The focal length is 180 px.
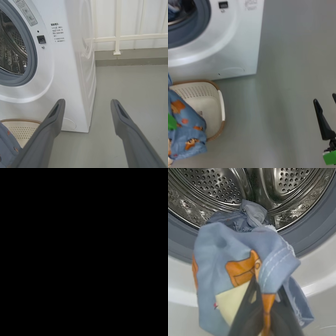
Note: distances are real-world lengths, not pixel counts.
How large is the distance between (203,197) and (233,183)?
0.359 feet

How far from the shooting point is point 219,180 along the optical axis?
58.1 centimetres

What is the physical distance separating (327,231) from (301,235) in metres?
0.04

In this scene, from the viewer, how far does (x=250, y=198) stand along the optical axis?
0.61 meters

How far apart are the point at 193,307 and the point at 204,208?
0.37 m

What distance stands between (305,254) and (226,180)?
407 millimetres

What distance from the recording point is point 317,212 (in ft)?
0.90

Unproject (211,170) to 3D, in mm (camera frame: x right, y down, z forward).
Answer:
(-123, -245, 557)

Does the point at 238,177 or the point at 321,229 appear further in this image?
the point at 238,177

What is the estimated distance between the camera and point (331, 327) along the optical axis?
403 millimetres

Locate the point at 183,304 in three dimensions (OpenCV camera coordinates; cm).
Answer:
(-11.5, 8.8, 32.4)

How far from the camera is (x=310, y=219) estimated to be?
0.28m

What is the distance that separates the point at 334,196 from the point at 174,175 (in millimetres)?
483

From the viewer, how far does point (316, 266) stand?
0.30 meters

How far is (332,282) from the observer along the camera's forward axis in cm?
30.3

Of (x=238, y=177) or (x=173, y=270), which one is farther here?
(x=238, y=177)

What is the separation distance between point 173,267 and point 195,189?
1.220 ft

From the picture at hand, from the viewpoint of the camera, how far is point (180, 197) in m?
0.55

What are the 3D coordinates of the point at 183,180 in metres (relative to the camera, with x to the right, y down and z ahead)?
(-0.206, -0.216, 0.563)

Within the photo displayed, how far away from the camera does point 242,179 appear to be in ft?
1.86
